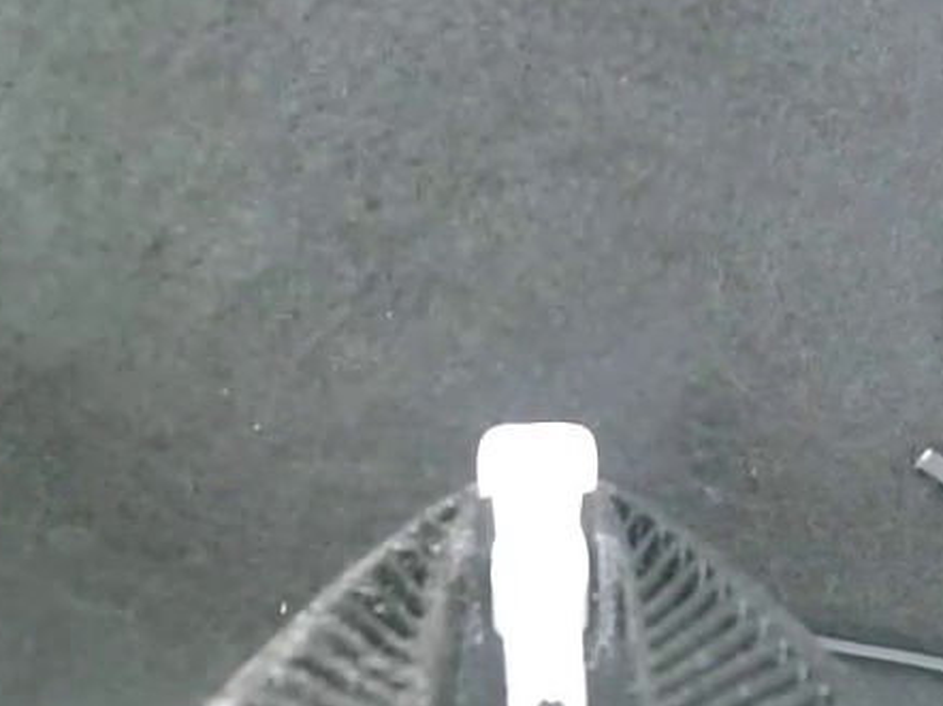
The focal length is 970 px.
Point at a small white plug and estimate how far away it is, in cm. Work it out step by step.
Location: (528, 512)
Edges: (491, 586), (587, 586)
Span in pixels = 587 − 491 = 96 px
Actual span ≈ 1.3 cm
Depth = focal length × actual span / span in pixels = 970 × 1.3 / 96 = 13.1 cm
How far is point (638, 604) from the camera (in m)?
0.11
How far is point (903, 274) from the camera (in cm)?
18.7
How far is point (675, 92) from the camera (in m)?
0.18
